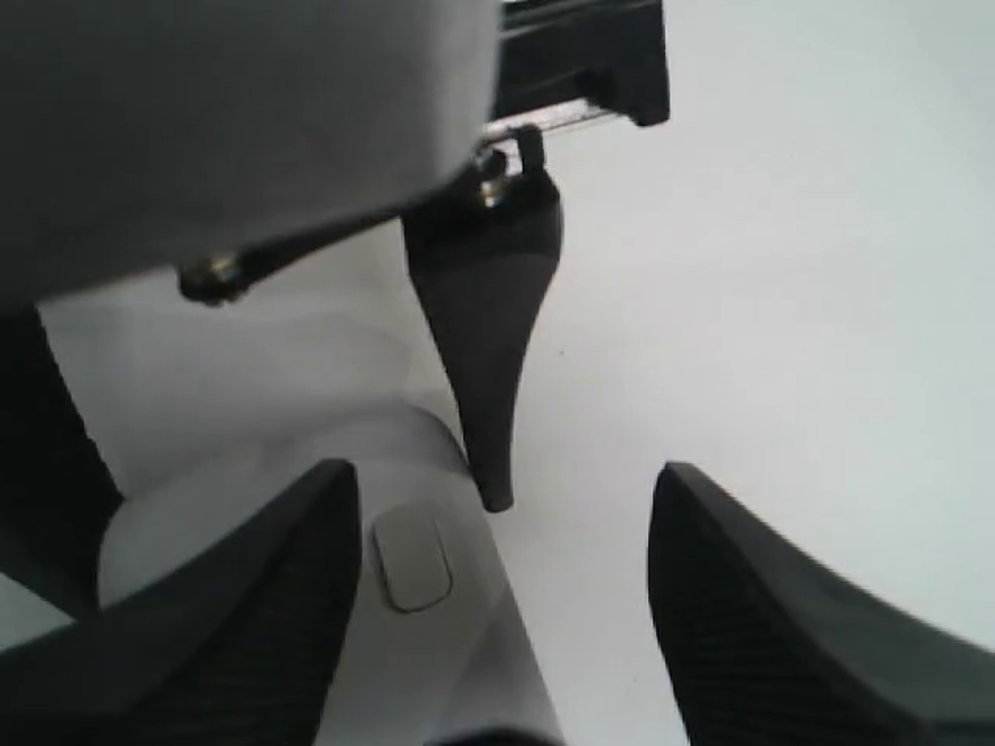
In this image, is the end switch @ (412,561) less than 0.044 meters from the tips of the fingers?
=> yep
